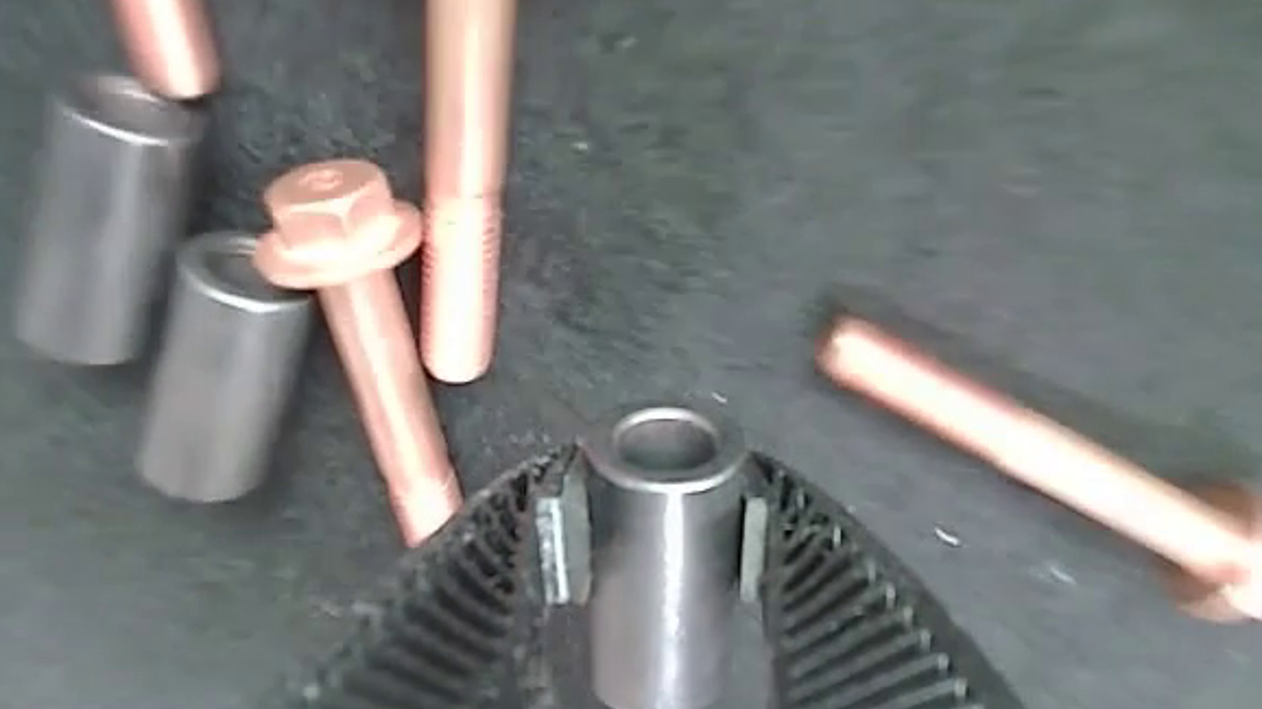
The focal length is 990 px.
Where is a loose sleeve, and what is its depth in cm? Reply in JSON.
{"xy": [225, 361], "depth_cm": 13.7}
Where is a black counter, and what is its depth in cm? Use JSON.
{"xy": [1042, 77], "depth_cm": 13.4}
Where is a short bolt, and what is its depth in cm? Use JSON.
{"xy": [370, 352], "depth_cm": 14.2}
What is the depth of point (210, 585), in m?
0.181
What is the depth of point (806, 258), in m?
0.148
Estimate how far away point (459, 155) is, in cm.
13.0
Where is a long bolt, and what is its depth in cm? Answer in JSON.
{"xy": [463, 77], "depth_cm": 12.4}
